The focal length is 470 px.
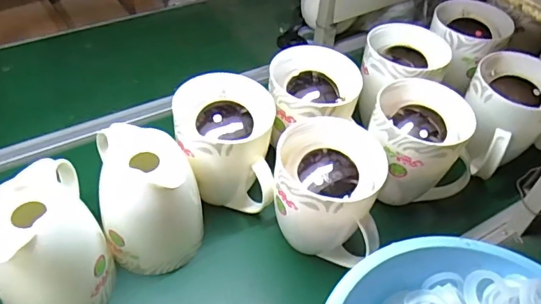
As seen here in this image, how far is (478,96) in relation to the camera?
2.660ft

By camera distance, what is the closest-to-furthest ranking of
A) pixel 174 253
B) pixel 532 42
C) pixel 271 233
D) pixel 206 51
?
pixel 174 253
pixel 271 233
pixel 532 42
pixel 206 51

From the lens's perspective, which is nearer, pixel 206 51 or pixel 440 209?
pixel 440 209

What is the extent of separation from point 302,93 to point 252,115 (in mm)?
106

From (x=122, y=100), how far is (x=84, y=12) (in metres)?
0.847

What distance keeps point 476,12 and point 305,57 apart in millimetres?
429

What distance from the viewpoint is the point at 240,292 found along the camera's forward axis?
0.713 meters

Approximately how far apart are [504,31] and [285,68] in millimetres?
490

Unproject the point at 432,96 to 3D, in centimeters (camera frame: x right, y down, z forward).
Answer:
(26.5, -9.1, 77.3)

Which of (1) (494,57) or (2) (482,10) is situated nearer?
(1) (494,57)

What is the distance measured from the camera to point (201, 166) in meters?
0.691

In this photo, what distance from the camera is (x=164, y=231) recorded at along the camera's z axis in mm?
660

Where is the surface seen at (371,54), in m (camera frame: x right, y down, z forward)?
(0.177, -0.171, 0.832)

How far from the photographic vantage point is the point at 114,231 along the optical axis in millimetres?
662

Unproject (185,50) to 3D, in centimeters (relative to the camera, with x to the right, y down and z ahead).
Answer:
(-20.2, -24.0, 111.6)

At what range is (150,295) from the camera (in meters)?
0.703

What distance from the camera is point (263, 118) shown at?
724 millimetres

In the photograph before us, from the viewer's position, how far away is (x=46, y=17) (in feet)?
5.196

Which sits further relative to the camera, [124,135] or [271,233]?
[271,233]

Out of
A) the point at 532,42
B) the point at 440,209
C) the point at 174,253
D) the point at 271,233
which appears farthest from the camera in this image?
the point at 532,42

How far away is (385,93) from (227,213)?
1.100ft

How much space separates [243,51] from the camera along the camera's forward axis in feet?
3.705

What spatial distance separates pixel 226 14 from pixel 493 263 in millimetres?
887
